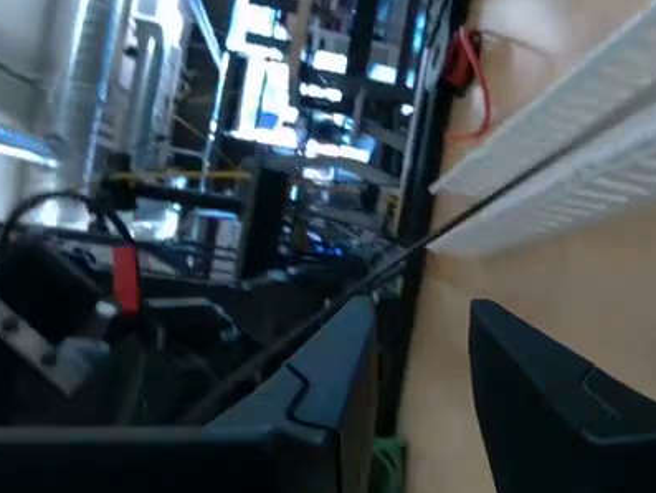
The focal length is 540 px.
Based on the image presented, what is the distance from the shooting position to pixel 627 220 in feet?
0.815

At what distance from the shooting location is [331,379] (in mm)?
72

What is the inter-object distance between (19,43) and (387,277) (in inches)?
130.86

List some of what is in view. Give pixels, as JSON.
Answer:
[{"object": "ziptie", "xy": [475, 209]}]

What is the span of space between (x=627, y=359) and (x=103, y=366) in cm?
22.2

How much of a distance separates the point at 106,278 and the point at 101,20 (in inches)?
154.44

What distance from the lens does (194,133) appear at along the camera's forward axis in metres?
4.104

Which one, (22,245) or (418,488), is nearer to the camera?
(22,245)

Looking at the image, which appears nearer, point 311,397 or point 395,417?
point 311,397

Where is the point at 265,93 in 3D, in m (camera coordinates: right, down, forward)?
(-0.448, -1.109, 3.919)

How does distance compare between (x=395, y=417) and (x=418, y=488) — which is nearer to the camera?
(x=418, y=488)

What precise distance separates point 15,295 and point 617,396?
221 millimetres

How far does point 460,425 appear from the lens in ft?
1.351

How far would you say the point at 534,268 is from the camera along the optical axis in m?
0.333

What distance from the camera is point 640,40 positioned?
21.5 cm

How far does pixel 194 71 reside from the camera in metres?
4.085

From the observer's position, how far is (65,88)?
3447 millimetres

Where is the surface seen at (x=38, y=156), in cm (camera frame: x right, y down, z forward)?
(-170.5, -53.6, 328.2)
